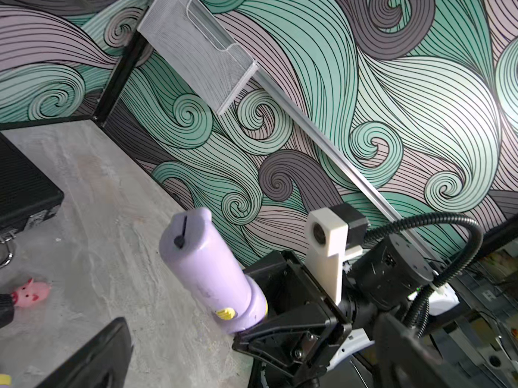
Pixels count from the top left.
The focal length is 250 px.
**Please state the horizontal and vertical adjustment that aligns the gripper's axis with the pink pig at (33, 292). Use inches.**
12 in to the left; 8 in down

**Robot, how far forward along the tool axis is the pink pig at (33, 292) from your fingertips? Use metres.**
approx. 0.18 m

